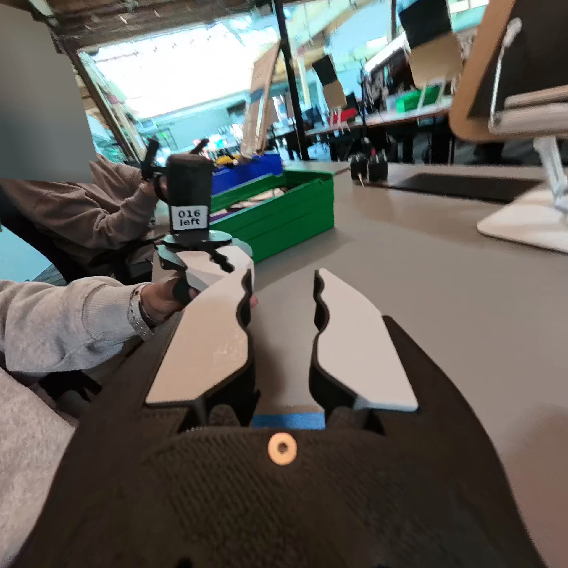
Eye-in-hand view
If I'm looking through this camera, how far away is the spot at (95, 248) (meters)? 0.883 m.
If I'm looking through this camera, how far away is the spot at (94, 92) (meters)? 4.281 m.
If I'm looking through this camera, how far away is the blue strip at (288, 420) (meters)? 0.199 m.
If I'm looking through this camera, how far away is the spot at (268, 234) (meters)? 0.421 m.
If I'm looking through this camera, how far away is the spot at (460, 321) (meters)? 0.232 m.
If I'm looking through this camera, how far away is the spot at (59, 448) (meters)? 0.247 m.
